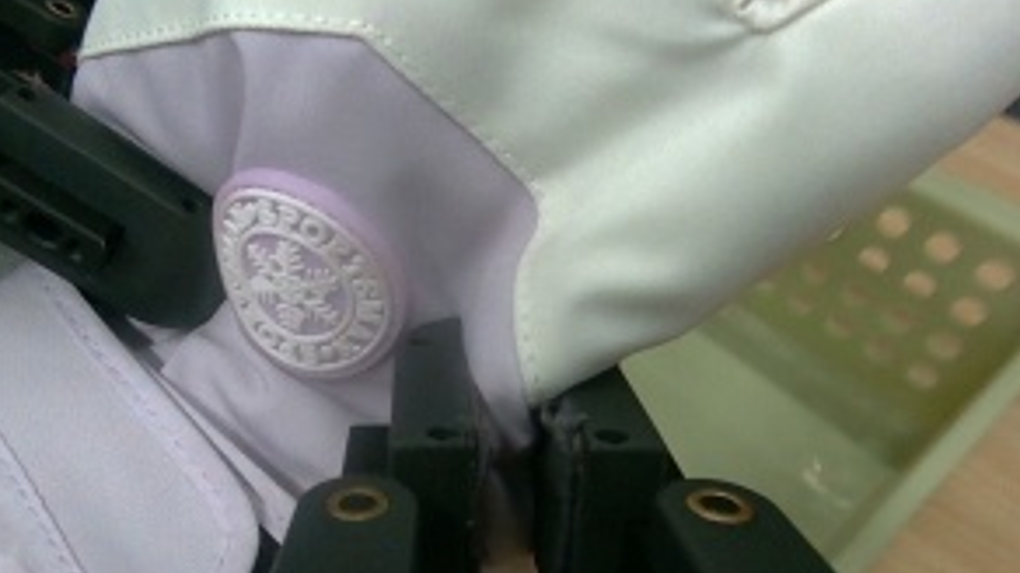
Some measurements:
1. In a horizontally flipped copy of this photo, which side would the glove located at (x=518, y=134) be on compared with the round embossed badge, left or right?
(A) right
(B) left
(B)
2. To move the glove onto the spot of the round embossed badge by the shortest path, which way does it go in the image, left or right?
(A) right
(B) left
(B)
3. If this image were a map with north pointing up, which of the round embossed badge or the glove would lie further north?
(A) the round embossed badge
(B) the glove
(B)
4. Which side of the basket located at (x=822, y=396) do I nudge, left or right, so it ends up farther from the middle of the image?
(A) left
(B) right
(A)
